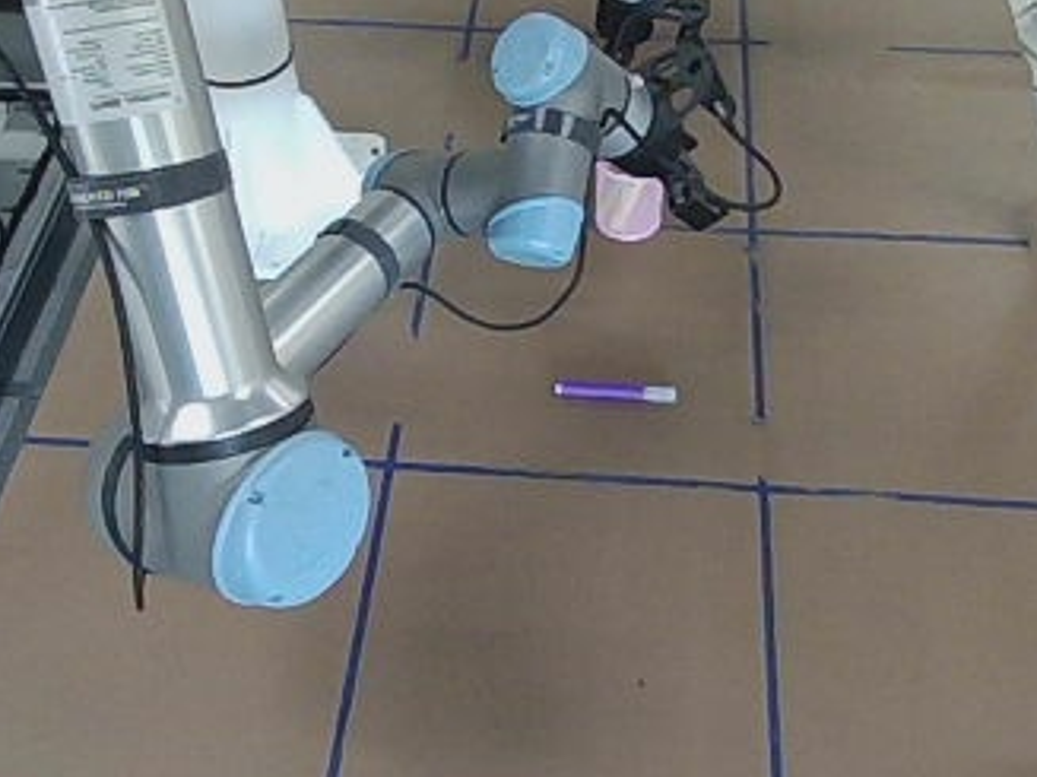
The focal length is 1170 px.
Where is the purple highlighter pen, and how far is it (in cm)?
(600, 391), 130.7 cm
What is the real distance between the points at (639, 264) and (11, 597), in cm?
80.3
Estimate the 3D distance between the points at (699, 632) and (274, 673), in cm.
41.1
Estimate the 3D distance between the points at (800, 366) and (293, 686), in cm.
66.9
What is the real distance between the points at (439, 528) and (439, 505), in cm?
2.6
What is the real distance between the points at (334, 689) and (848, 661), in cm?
49.2
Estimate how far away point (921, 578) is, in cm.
118.1
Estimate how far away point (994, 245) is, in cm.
145.4
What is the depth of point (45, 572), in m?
1.183
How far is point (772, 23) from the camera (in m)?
1.731
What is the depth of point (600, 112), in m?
0.995
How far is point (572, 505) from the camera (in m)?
1.229
